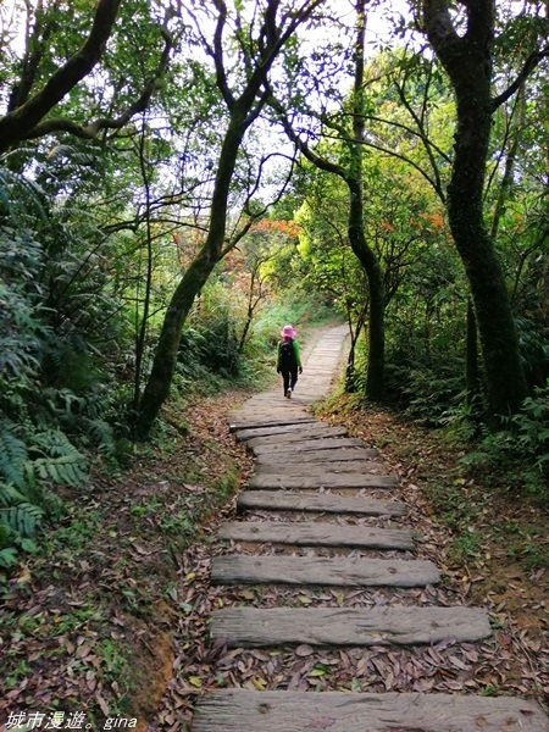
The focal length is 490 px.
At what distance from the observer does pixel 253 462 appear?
6309 mm

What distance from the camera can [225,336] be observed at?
12172mm

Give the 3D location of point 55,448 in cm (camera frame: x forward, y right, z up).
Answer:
(388, -173, -65)

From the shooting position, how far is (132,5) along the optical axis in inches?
229

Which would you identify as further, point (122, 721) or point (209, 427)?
point (209, 427)

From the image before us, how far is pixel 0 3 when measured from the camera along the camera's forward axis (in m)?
5.75

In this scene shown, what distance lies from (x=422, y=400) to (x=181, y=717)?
17.9 ft

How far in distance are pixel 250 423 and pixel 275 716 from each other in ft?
17.2

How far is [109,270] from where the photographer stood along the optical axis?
6.44 meters

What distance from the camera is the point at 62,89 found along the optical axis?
367cm

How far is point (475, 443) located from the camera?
5664 mm

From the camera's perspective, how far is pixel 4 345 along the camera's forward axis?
3682mm

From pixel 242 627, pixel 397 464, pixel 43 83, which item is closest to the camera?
pixel 242 627

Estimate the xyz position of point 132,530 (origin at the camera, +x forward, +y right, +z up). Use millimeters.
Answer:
(3773, -1095, -1264)

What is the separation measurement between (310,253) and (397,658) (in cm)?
945

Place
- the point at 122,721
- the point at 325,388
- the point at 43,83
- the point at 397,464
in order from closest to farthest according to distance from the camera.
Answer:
the point at 122,721
the point at 397,464
the point at 43,83
the point at 325,388

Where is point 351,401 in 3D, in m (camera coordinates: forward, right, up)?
(8.78, 1.39, -0.65)

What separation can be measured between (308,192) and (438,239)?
2.48m

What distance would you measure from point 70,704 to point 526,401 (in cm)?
450

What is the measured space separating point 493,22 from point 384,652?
5.83m

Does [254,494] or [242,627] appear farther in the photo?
[254,494]

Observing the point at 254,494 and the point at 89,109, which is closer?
the point at 254,494

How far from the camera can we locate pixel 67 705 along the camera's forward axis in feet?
7.67
